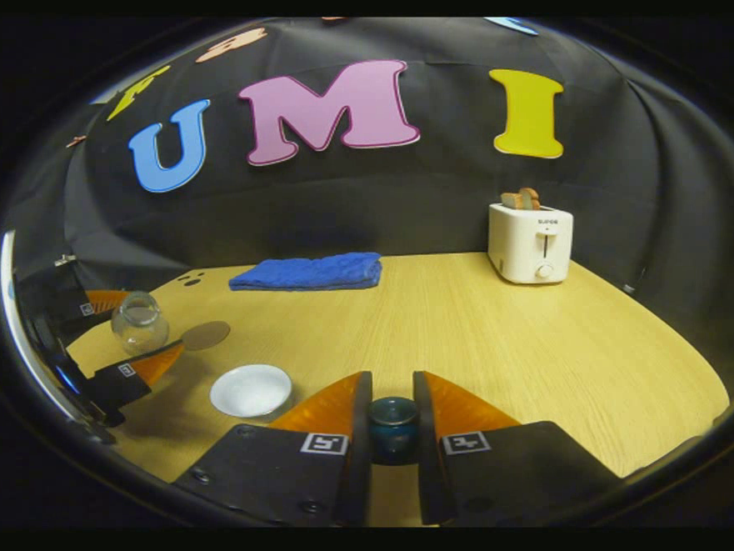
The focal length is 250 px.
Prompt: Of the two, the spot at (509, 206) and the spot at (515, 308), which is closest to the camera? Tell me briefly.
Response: Looks like the spot at (515, 308).

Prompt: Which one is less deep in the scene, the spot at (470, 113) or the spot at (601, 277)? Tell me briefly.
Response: The spot at (470, 113) is closest.

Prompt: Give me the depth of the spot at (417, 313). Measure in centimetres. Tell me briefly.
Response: 35.2 centimetres.

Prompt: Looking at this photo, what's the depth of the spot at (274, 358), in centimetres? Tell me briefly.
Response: The camera is 28.8 centimetres from the spot at (274, 358).

